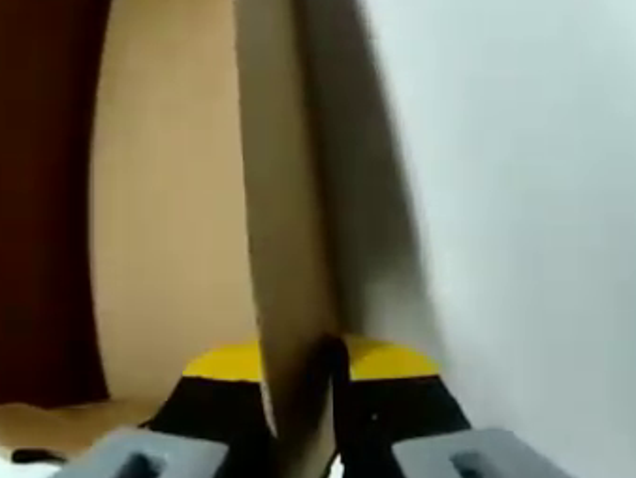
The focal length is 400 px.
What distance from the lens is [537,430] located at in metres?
0.131

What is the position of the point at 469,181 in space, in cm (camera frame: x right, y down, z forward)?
(6.0, -2.1, 14.8)

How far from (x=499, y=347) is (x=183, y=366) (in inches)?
5.38

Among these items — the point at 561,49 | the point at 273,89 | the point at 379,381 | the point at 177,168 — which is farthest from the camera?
the point at 177,168

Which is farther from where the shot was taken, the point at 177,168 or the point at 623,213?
the point at 177,168

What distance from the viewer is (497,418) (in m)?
0.137

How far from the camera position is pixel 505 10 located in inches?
5.81

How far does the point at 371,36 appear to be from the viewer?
16.5cm

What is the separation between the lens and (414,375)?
89mm

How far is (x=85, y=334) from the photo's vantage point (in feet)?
0.633

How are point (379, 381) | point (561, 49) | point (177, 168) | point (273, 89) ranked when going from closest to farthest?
1. point (379, 381)
2. point (273, 89)
3. point (561, 49)
4. point (177, 168)

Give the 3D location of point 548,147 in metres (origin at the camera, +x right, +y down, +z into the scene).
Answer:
(0.095, -0.033, 0.140)

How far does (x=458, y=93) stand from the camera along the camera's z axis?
0.152 meters

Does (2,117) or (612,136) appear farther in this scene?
(2,117)

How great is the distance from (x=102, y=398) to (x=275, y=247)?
0.541 feet

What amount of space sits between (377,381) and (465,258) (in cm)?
7.6

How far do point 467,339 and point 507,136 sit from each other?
8.2cm

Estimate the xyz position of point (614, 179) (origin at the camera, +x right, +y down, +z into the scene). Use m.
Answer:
(0.124, -0.018, 0.131)

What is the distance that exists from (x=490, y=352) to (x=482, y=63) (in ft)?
0.395

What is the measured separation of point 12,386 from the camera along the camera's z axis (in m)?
0.147

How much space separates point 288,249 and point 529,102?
11.9 centimetres

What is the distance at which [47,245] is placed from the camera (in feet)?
0.605

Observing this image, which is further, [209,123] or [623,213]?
[209,123]
